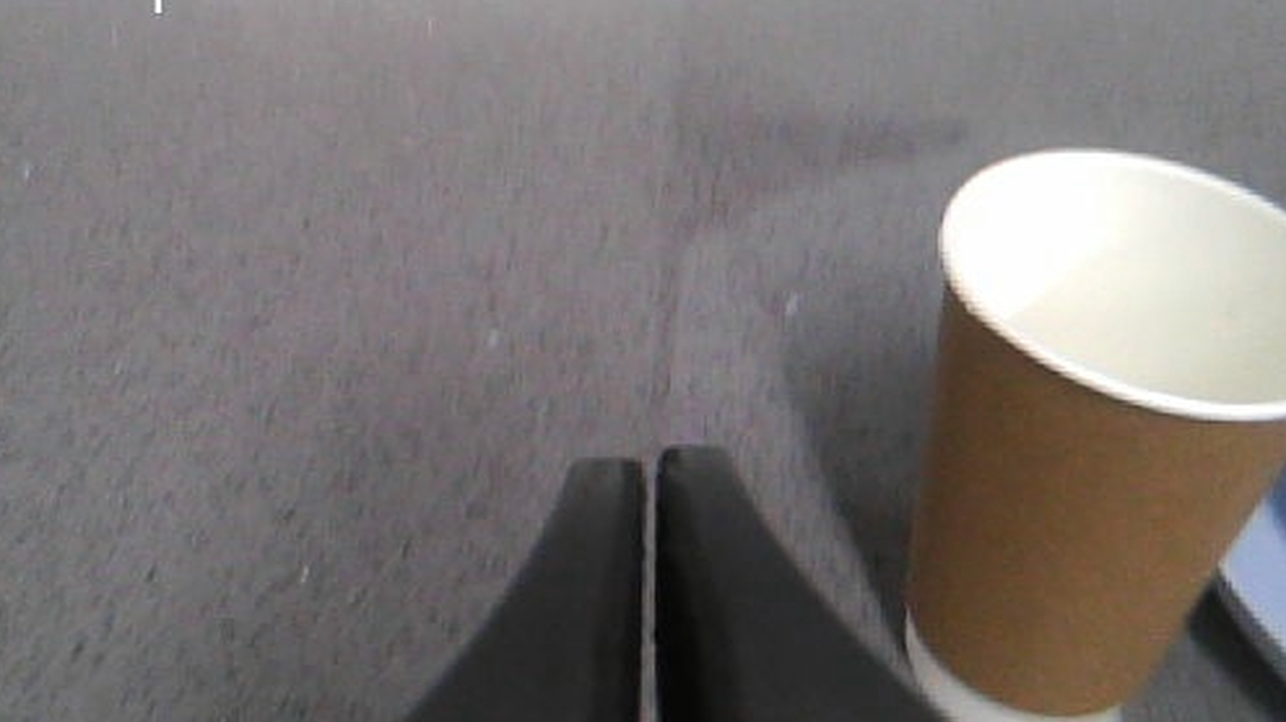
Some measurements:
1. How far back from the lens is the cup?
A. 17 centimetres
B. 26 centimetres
B
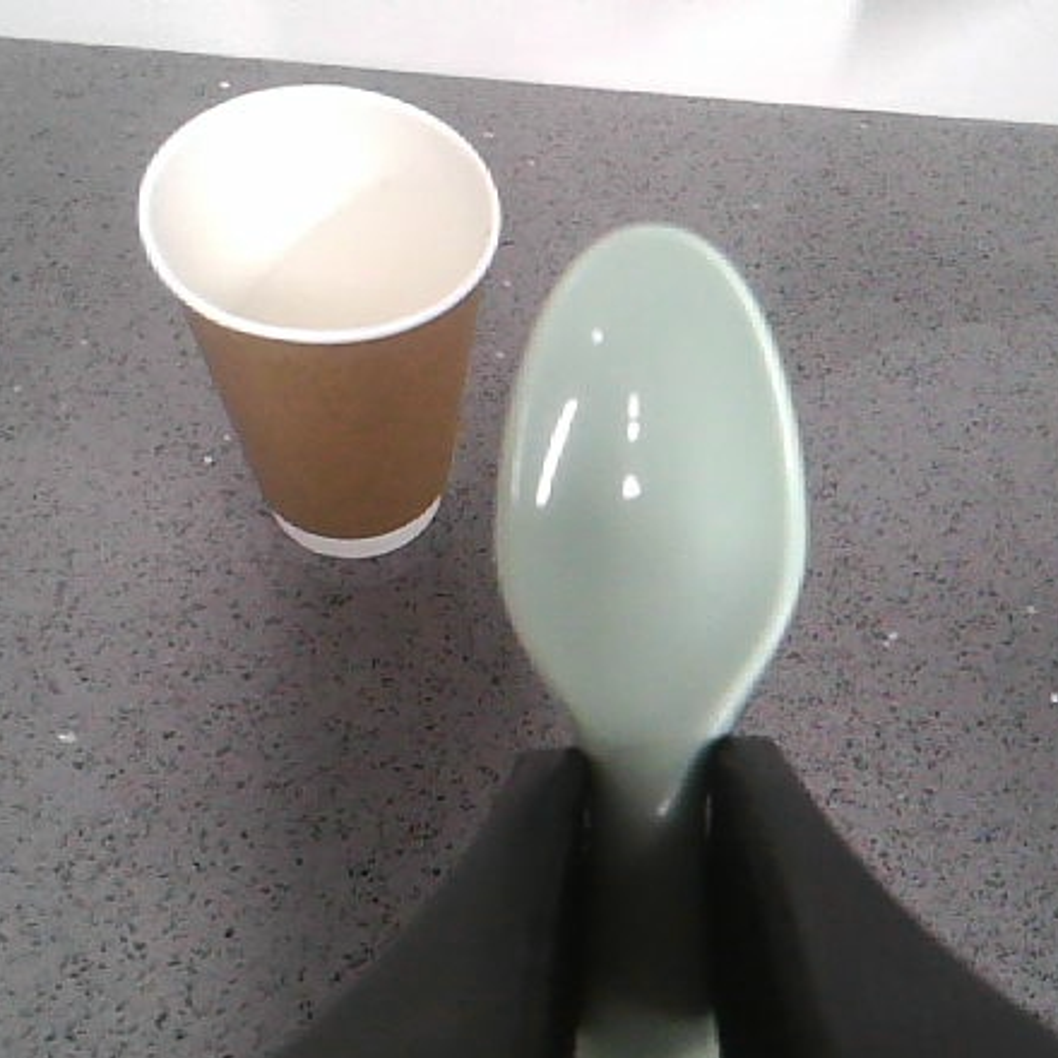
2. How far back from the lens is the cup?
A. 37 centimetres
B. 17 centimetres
A
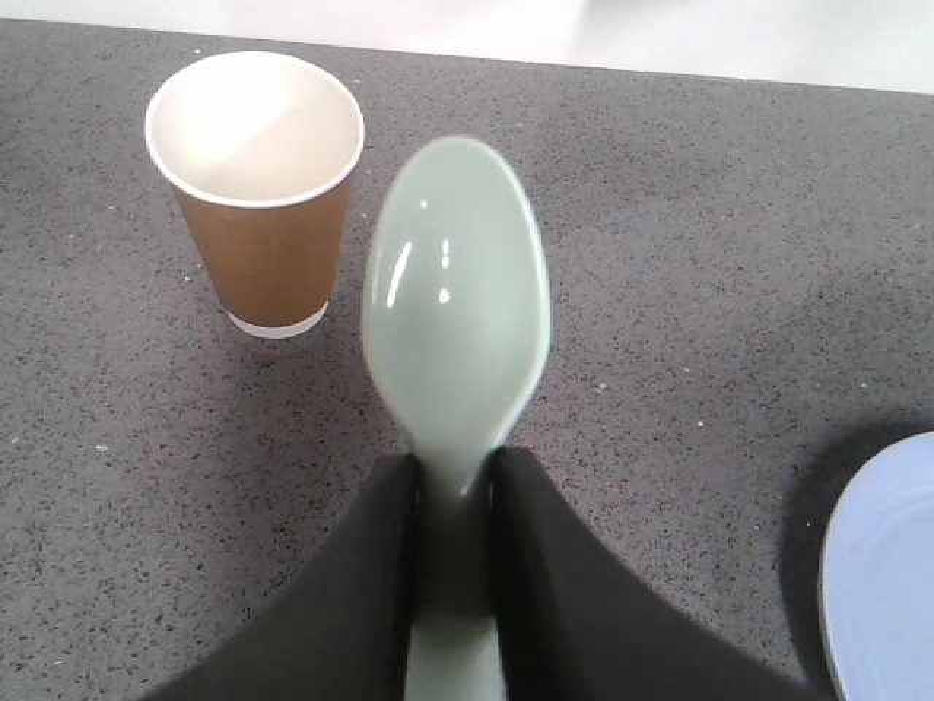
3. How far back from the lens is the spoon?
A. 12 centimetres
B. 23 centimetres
A
